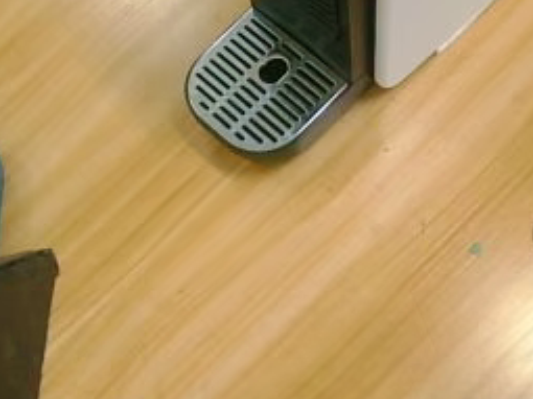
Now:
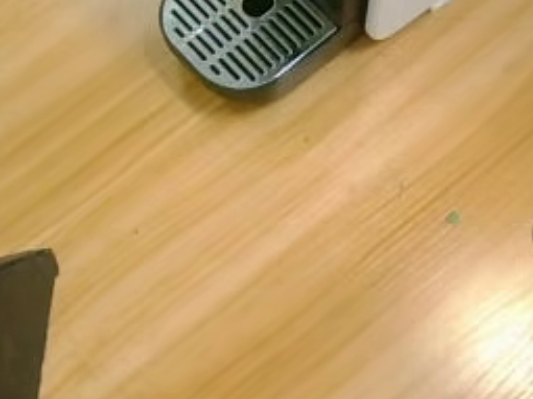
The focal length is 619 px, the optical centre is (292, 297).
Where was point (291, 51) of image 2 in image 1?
[307, 110]
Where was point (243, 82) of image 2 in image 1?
[266, 144]
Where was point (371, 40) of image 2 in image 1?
[382, 89]
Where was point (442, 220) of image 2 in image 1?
[465, 252]
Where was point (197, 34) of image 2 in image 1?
[220, 105]
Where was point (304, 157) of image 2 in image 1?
[329, 206]
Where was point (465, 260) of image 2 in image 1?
[491, 288]
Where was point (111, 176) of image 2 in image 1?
[156, 242]
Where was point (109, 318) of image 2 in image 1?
[165, 373]
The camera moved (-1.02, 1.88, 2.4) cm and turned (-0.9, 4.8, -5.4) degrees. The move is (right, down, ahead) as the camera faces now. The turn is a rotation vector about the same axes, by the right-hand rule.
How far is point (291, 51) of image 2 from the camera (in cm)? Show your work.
In image 1: (307, 110)
Lens distortion: small
With the camera's turn undone = (307, 110) rotated by (0.9, -4.8, 5.4) degrees = (273, 99)
Parallax in y = 99 - 51 = 48 px
Pixels from centre = 99 - 297 = -198 px
Depth = (focal length * move down - pixels from centre * move ahead) / parallax = (619 * 1.88 - (-198) * 2.4) / 48 = (1163.72 - (-475.2)) / 48 = 1638.92 / 48 = 34.1 cm
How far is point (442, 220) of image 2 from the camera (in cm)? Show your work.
In image 1: (465, 252)
Lens distortion: small
With the camera's turn undone = (465, 252) rotated by (0.9, -4.8, 5.4) degrees = (414, 257)
Parallax in y = 257 - 220 = 37 px
Pixels from centre = 257 - 297 = -40 px
Depth = (focal length * move down - pixels from centre * move ahead) / parallax = (619 * 1.88 - (-40) * 2.4) / 37 = (1163.72 - (-96)) / 37 = 1259.72 / 37 = 34.0 cm
